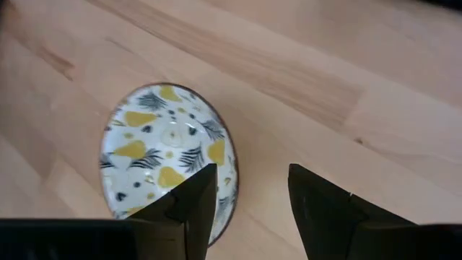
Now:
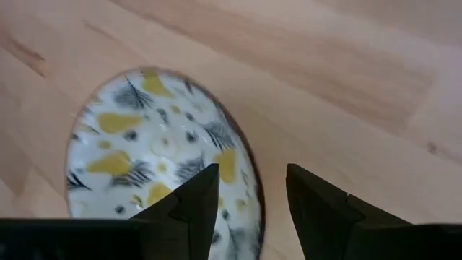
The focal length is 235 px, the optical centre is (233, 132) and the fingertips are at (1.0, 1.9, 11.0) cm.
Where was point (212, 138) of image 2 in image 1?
[208, 132]
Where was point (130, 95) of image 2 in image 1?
[150, 100]
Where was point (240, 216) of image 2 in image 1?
[226, 188]
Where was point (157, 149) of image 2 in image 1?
[166, 140]
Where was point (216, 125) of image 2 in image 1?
[211, 123]
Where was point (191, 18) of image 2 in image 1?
[193, 40]
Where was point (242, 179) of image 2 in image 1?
[228, 161]
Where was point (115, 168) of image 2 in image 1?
[134, 154]
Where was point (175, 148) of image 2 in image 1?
[180, 139]
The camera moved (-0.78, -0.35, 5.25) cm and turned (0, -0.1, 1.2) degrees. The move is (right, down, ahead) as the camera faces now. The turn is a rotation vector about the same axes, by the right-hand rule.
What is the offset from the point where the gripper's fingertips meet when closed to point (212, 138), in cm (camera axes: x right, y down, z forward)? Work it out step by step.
Same point in image 1: (208, 132)
Lens distortion: small
Without the rotation = (208, 132) rotated by (0, 0.1, -1.2) degrees = (208, 133)
Parallax in y = 133 - 138 = -5 px, too small to triangulate
Depth ≈ 14.5 cm
Right of the camera = (x - centre x) · depth / focal length = (212 - 233) · 14.5 / 235 = -1.3 cm
Down from the camera = (y - centre y) · depth / focal length = (138 - 132) · 14.5 / 235 = 0.4 cm
From the fingertips = (right, down, depth) - fingertips = (-1.3, 0.4, 14.5) - (1.0, 1.9, 11.0) = (-2.3, -1.5, 3.5) cm
Between the fingers? no
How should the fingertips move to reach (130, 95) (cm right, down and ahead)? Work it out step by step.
Same point in image 1: (150, 100)
Lens distortion: small
Without the rotation = (150, 100) rotated by (0, 0.1, -1.2) degrees = (150, 102)
Parallax in x = 150 - 130 = 20 px
Pixels from centre = 150 - 233 = -83 px
Depth = (focal length · move right - pixels from centre · move ahead) / parallax = (235 · (-0.78) - (-83) · 5.25) / 20 = (-183.3 - (-435.75)) / 20 = 252.45 / 20 = 12.6 cm
Right of the camera = (x - centre x) · depth / focal length = (130 - 233) · 12.6 / 235 = -5.5 cm
Down from the camera = (y - centre y) · depth / focal length = (95 - 132) · 12.6 / 235 = -2.0 cm
From the fingertips = (right, down, depth) - fingertips = (-5.5, -2.0, 12.6) - (1.0, 1.9, 11.0) = (-6.5, -3.9, 1.6) cm
Between the fingers? no
